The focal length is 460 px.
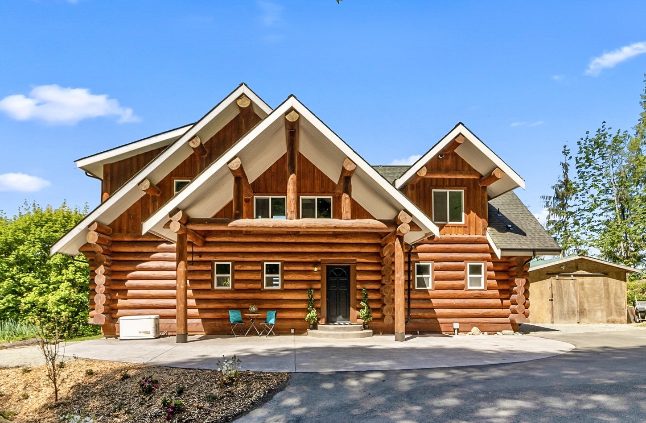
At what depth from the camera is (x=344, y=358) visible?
10.4 metres

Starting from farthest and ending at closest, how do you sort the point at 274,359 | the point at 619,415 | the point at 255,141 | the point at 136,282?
the point at 136,282 → the point at 255,141 → the point at 274,359 → the point at 619,415

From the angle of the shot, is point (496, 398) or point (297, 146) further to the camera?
point (297, 146)

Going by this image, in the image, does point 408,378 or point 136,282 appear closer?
point 408,378

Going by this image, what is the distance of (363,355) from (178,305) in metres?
5.43

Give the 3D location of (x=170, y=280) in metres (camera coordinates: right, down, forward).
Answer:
(-5.21, 2.35, 15.68)

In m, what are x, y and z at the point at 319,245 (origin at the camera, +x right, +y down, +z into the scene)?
(-0.13, 1.16, 15.98)

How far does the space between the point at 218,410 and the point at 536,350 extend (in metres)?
8.71

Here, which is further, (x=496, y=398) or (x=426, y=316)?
(x=426, y=316)

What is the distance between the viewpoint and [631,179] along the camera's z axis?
35349 mm

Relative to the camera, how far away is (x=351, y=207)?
14555mm

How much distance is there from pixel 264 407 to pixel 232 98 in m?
11.1

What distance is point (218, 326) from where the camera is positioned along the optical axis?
1547cm

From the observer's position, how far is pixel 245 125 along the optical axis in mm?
16472

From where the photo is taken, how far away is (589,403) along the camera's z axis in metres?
6.82

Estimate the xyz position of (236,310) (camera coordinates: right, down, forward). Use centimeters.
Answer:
(-281, 321, 1499)

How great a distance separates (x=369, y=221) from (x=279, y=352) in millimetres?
4386

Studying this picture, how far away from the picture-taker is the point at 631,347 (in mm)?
12605

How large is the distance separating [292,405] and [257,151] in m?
8.27

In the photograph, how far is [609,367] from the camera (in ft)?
30.9

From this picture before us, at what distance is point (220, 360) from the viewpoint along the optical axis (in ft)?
32.2

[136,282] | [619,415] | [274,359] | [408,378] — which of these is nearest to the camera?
[619,415]

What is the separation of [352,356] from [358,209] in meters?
5.76
